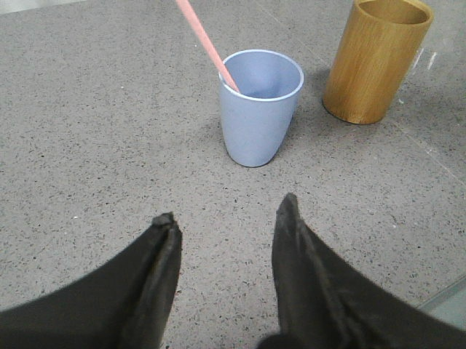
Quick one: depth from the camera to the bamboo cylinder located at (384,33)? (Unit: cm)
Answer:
35.9 cm.
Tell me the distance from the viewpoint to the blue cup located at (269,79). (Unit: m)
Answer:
0.369 m.
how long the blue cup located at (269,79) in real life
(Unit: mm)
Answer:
119 mm.
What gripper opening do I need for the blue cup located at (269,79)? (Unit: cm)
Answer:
7.0 cm.
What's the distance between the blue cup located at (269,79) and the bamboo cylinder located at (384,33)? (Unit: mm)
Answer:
121 mm.
